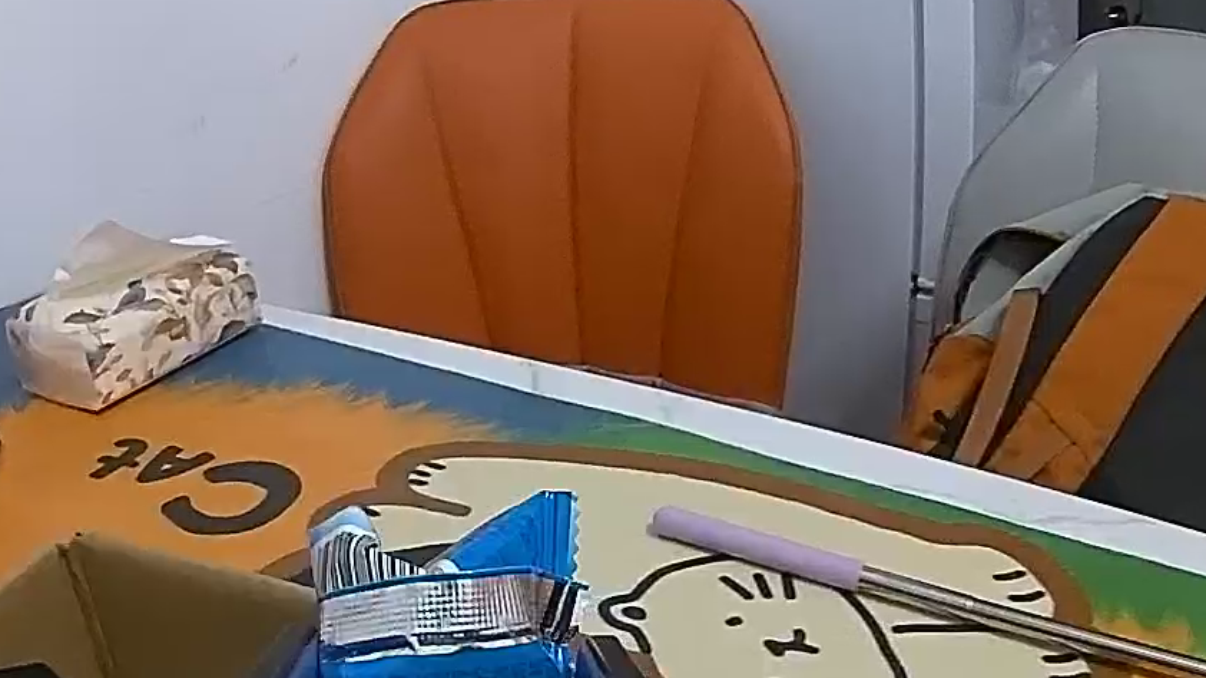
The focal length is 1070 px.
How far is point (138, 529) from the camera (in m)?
0.486
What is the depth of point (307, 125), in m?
1.040
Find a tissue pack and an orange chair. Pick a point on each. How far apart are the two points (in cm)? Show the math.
Tissue pack: pixel (132, 320), depth ≈ 61.0 cm
Orange chair: pixel (569, 184), depth ≈ 106.7 cm
Gap in the image plane ≈ 35.3 cm
Depth gap = 106.7 - 61.0 = 45.7 cm
Total distance = sqrt(gap in the image plane^2 + depth gap^2) = sqrt(35.3^2 + 45.7^2) = 57.7 cm
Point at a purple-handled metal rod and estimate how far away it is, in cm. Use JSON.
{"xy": [991, 614], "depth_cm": 35.0}
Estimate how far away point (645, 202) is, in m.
1.030
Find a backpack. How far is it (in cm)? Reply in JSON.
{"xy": [1192, 384], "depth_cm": 54.7}
